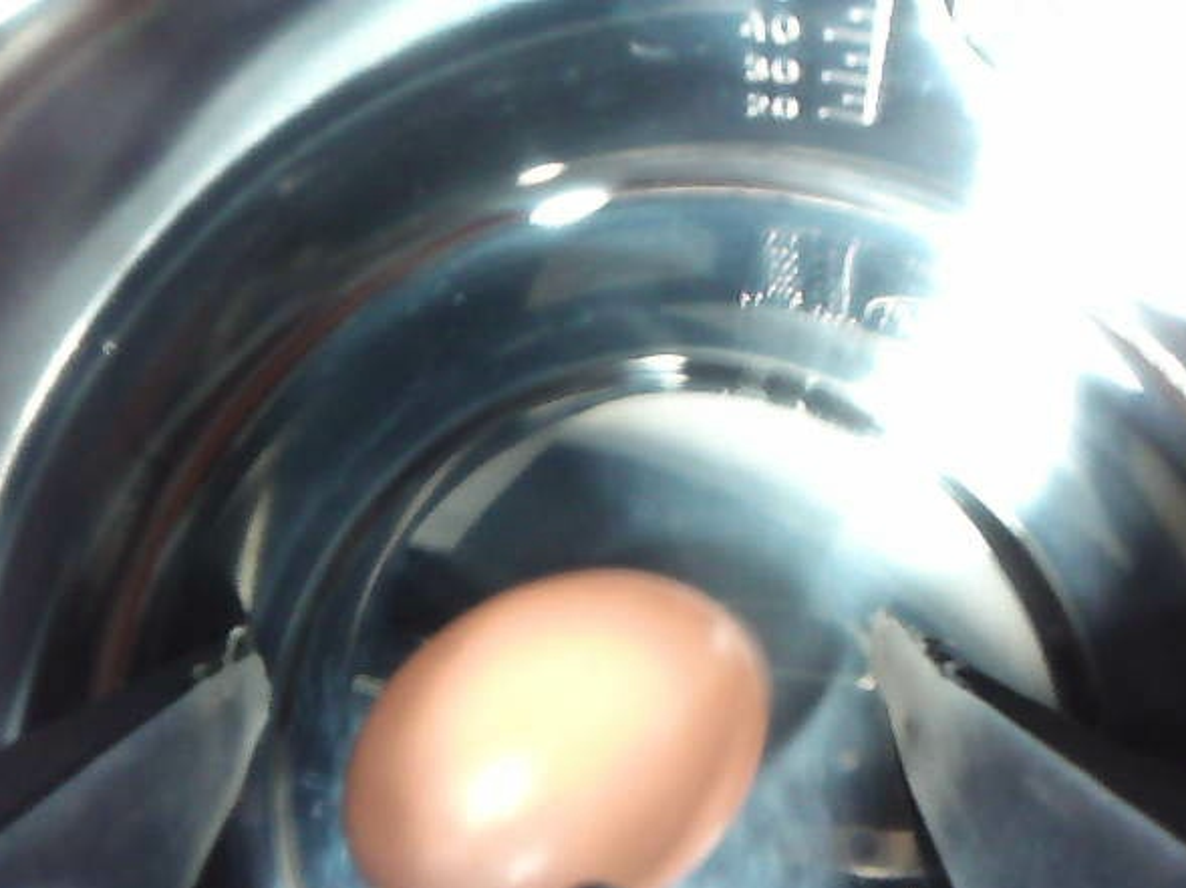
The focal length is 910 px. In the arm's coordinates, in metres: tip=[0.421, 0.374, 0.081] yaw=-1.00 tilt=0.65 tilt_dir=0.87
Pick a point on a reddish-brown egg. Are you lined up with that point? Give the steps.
Reddish-brown egg: pixel (558, 742)
Going straight down, the gripper lands at: (579, 656)
Error right in the picture ≈ 0.004 m
Error up in the picture ≈ -0.011 m
Picture right, in the arm's axes = (cos(yaw), sin(yaw)) = (cos(-1.00), sin(-1.00)) = (0.540, -0.841)
Picture up, in the arm's axes = (-sin(yaw), cos(yaw)) = (0.841, 0.540)
Move = error right × picture right + error up × picture up = 0.004 × (0.540, -0.841) + (-0.011) × (0.841, 0.540) = (-0.007, -0.009) m
Goal = tip + move = (0.421, 0.374) + (-0.007, -0.009) = (0.414, 0.365) m
Distance to move = √((-0.007)² + (-0.009)²) = 0.011 m
Lined up (within 0.02 m)? 0.011 < 0.02, so yes
